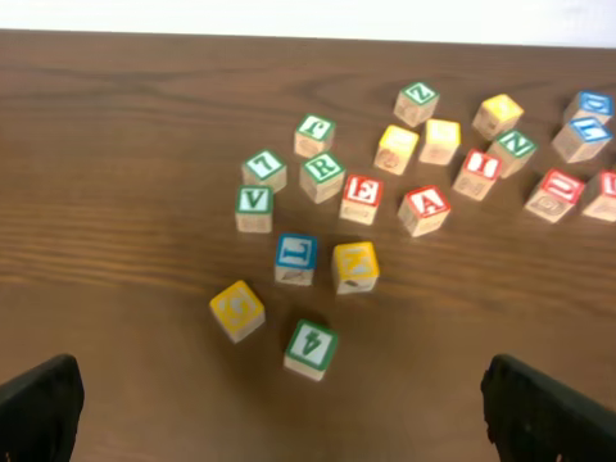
Query: Find the depth of the spot at (529,59). [inches] Leave out the unit.
Result: 20.4
Query: Which has the larger distance to the camera, the spot at (614,254) or the spot at (93,416)?
Result: spot at (614,254)
Query: Where along the depth axis is the spot at (449,93), counting from the camera in inches? Leave out the unit.
Result: 19.0
Query: Distance between the spot at (141,119) and the spot at (529,59) please
[inches] Leave out the unit.
Result: 18.2
